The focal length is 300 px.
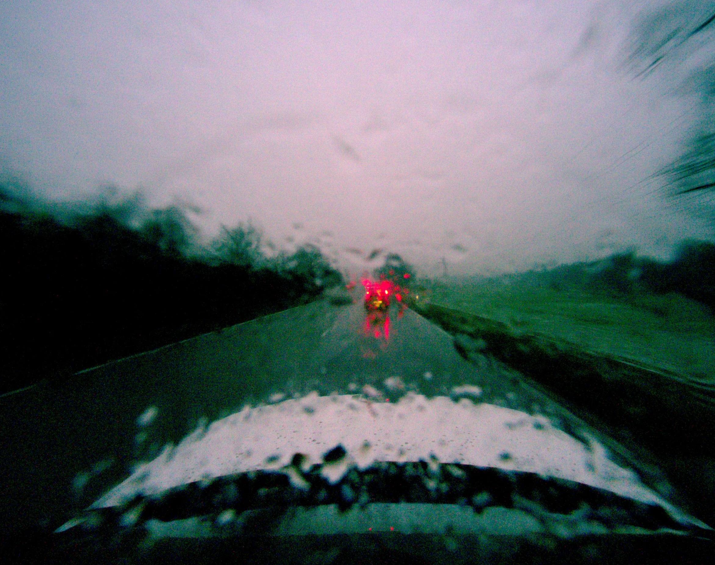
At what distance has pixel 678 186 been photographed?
19.0 feet

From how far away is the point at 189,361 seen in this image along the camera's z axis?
6270 mm

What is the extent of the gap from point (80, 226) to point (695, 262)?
19.8 metres

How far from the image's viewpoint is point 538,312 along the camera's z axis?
39198 millimetres

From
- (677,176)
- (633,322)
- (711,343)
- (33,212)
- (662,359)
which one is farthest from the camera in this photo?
(633,322)

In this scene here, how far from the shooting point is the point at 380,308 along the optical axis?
17.5 metres

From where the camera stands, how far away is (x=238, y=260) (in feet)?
94.1

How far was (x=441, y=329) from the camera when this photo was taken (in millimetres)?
9973

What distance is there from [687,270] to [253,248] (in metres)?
31.1

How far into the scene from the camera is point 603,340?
2020 cm

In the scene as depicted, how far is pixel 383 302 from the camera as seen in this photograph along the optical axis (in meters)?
17.6

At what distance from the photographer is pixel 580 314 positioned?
35.7 m

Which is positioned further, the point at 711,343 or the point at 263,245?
the point at 263,245

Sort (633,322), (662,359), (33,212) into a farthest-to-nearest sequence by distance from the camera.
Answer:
1. (633,322)
2. (662,359)
3. (33,212)

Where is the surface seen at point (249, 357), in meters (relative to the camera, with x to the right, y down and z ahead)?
(-2.32, 1.62, 6.52)

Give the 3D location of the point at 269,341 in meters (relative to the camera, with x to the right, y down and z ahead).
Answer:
(-2.39, 1.61, 8.24)

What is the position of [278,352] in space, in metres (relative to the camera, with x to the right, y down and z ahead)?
(-1.80, 1.59, 6.92)

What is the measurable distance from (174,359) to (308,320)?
22.6 feet

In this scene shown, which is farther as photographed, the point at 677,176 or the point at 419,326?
the point at 419,326

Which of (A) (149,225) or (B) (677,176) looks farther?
(A) (149,225)

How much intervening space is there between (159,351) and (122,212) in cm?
1262

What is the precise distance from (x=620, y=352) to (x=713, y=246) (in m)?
14.8

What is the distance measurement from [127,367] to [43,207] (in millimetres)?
10459
